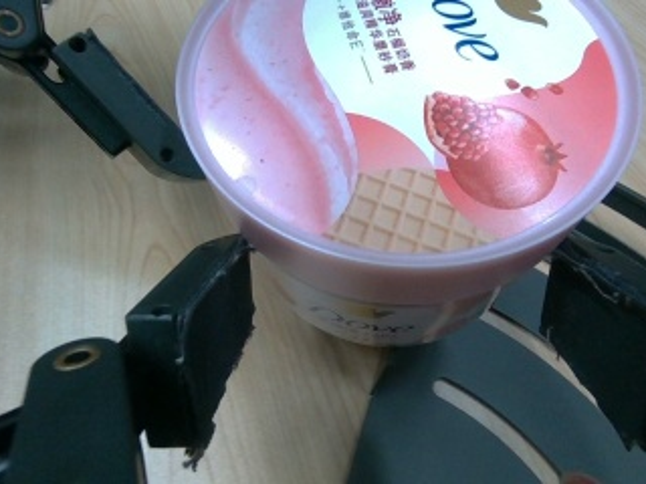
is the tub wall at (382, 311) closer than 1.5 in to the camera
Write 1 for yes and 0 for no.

0

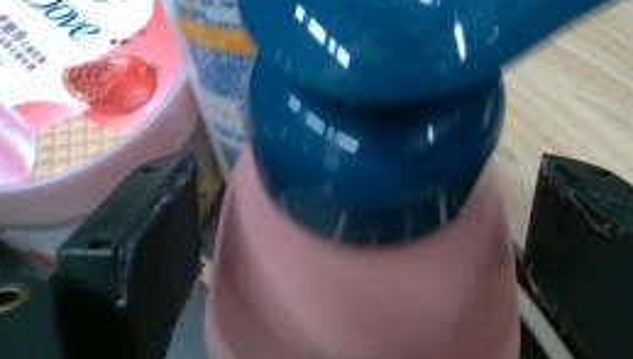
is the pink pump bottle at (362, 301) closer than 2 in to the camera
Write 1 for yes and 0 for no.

0

